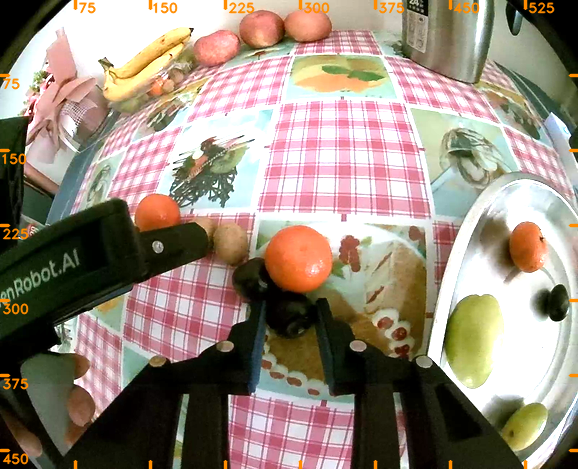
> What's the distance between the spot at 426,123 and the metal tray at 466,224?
Estimated: 11.6 centimetres.
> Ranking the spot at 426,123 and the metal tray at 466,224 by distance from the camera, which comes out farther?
I'd go with the spot at 426,123.
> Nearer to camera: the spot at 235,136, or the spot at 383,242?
It's the spot at 383,242.
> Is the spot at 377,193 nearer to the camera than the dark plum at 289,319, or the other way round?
Pretty sure it's the dark plum at 289,319.
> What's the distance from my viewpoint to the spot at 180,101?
I'd say 24.2 centimetres.
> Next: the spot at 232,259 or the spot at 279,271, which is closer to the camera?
The spot at 279,271 is closer to the camera.
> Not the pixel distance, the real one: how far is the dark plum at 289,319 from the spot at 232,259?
I'd say 5.3 centimetres.
